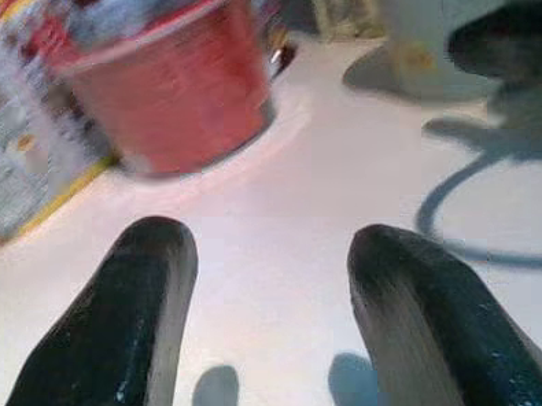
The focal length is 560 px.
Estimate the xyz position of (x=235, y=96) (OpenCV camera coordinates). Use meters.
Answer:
(-0.021, -0.060, 0.317)

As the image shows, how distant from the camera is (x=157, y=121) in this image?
30.6 centimetres

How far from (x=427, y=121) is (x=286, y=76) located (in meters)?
0.154

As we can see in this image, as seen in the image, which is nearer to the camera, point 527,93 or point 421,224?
point 421,224

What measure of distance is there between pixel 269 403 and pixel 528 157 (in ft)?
0.446

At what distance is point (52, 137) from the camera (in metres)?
0.352

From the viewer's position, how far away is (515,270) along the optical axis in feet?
0.574

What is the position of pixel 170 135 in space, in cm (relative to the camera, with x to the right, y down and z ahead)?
(-5.7, -3.8, 31.1)

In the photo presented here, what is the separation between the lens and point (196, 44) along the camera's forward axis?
11.44 inches

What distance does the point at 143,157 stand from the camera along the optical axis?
32.6cm

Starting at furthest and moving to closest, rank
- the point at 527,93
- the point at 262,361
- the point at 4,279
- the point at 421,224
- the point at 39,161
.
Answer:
the point at 39,161
the point at 4,279
the point at 527,93
the point at 421,224
the point at 262,361

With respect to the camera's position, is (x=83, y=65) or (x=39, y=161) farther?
(x=39, y=161)

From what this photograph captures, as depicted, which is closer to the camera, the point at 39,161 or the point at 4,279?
the point at 4,279

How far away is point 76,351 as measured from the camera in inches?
2.50

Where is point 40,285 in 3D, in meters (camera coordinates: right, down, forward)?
(-0.119, 0.043, 0.281)

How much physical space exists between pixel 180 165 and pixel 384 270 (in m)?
0.247

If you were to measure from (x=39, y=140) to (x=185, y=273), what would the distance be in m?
0.287

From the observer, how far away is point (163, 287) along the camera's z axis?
0.076 metres

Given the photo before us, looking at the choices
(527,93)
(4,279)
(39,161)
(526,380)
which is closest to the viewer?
(526,380)

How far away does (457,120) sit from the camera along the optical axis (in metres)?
0.263

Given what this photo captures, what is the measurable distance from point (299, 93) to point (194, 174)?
0.094 metres

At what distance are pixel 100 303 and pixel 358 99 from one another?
0.274m

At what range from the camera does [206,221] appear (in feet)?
0.899
